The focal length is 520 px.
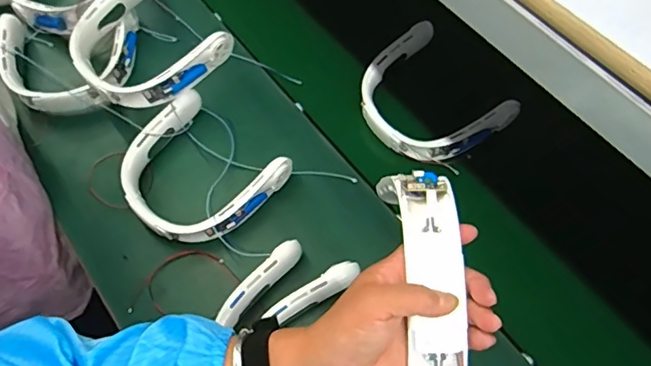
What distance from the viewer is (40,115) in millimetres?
864

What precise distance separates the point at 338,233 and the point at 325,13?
2.083 feet

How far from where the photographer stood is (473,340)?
0.371 m

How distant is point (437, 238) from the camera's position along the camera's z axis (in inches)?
15.31

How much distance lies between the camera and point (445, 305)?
358 mm

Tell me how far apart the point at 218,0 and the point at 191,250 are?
0.545 meters

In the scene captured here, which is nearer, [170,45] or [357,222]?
[357,222]

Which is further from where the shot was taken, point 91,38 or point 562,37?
point 91,38

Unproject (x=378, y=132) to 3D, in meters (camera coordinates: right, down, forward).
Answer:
(0.083, -0.078, 0.807)

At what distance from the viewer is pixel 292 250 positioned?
710mm

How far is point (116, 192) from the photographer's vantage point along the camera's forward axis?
0.770 m

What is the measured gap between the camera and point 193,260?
29.68 inches

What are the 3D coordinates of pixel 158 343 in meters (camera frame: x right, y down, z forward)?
(-0.127, 0.123, 0.394)

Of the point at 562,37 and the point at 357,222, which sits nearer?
the point at 562,37

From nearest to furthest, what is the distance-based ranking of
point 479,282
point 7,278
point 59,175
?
point 479,282
point 7,278
point 59,175

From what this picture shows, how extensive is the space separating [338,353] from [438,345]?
7.5 centimetres

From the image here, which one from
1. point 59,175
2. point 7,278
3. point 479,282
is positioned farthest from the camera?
point 59,175

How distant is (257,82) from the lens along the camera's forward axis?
34.65 inches

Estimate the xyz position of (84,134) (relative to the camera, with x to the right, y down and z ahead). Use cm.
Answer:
(-39.8, -8.0, 85.5)

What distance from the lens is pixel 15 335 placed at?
37.3 centimetres

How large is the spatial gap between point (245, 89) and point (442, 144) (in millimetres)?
342

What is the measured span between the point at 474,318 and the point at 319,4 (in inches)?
39.26

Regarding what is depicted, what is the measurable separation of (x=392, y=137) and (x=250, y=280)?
308 mm
